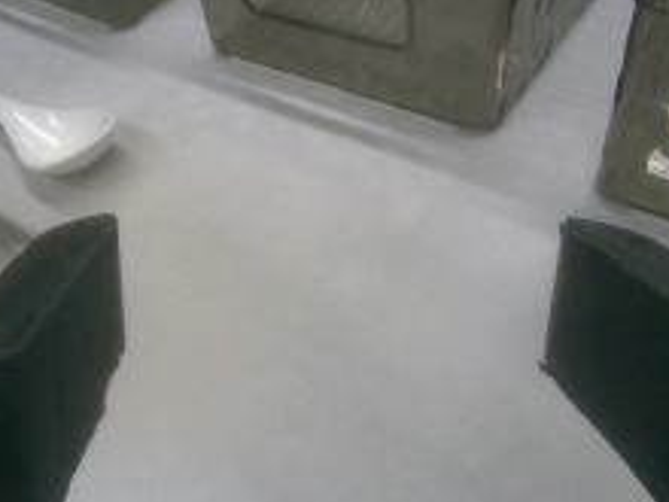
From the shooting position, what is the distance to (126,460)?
7.56 inches

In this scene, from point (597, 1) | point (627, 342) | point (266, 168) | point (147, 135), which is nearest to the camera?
point (627, 342)

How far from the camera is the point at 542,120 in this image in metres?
0.269

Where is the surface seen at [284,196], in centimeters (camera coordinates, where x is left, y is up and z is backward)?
(2.0, 2.1, -25.5)

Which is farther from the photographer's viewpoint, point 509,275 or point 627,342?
point 509,275

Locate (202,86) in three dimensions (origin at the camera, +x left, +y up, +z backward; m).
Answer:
(0.063, 0.078, -0.307)

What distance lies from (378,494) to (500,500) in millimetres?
31

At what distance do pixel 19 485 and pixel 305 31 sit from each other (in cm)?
24.3

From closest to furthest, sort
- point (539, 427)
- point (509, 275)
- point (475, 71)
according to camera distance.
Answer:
point (539, 427) < point (509, 275) < point (475, 71)

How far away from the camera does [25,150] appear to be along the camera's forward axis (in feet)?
0.902

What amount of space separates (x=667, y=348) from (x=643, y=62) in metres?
0.140

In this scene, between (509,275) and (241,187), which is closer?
(509,275)

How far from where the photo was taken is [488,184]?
0.249 meters

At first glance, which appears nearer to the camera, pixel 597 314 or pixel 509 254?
pixel 597 314

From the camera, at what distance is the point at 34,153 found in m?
0.273

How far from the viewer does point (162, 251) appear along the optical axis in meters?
0.243

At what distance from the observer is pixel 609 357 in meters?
0.092

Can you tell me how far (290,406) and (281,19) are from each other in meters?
0.167

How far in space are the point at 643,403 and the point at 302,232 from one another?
16.7cm

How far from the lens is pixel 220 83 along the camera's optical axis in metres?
0.306

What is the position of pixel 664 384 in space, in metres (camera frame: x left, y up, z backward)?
(-0.038, -0.015, -0.081)

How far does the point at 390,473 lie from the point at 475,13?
0.151m

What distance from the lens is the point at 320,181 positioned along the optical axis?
258mm
